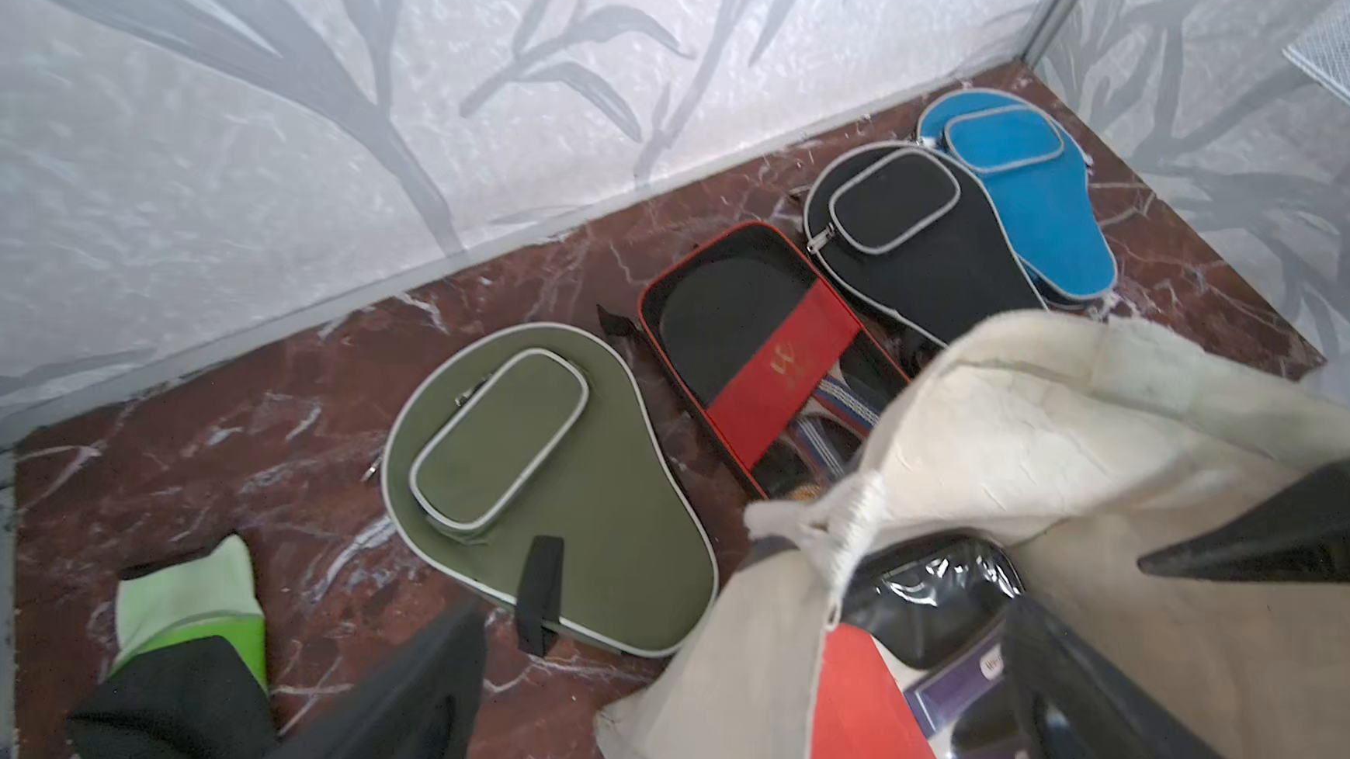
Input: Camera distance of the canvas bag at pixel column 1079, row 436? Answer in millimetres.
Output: Roughly 237 millimetres.
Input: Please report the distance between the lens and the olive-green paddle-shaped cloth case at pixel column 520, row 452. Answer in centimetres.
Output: Roughly 41.1 centimetres.
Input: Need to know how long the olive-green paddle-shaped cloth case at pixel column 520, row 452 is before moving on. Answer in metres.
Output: Roughly 0.252 metres.
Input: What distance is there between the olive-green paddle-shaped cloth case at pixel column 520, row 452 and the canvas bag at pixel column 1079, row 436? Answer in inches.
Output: Roughly 14.7 inches.
